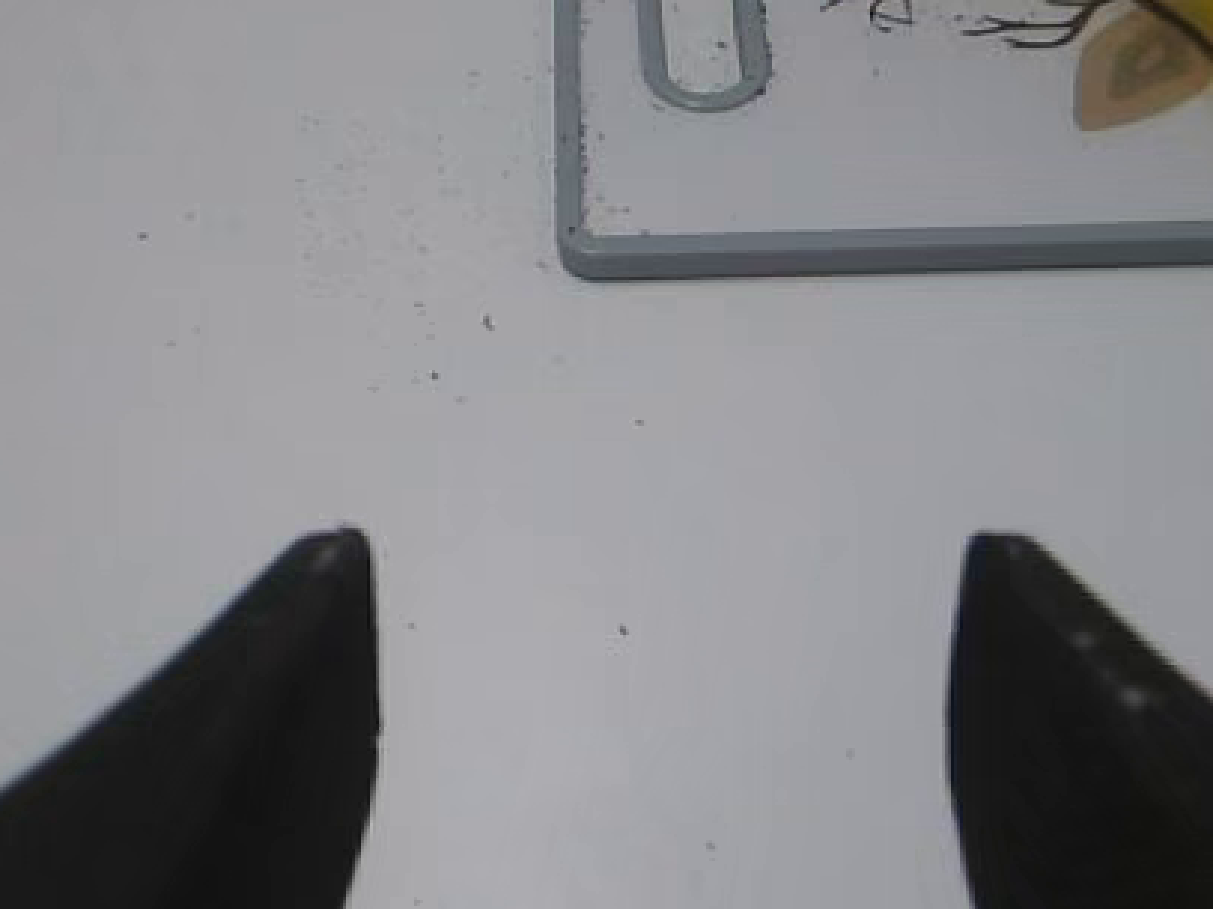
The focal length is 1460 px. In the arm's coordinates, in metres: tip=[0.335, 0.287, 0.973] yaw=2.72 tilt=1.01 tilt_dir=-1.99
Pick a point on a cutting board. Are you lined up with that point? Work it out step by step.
Cutting board: pixel (1017, 248)
Spot straight below the gripper: below the picture
Offset right in the picture: about 0.102 m
Offset up in the picture: about 0.205 m
Picture right, in the arm's axes = (cos(yaw), sin(yaw)) = (cos(2.72), sin(2.72)) = (-0.912, 0.409)
Picture up, in the arm's axes = (-sin(yaw), cos(yaw)) = (-0.409, -0.912)
Move = offset right * picture right + offset up * picture up = 0.102 * (-0.912, 0.409) + 0.205 * (-0.409, -0.912) = (-0.177, -0.145) m
Goal = tip + move = (0.335, 0.287) + (-0.177, -0.145) = (0.158, 0.142) m
Length of the move = sqrt((-0.177)^2 + (-0.145)^2) = 0.229 m
Lined up (within 0.02 m)? 0.229 >= 0.02, so no
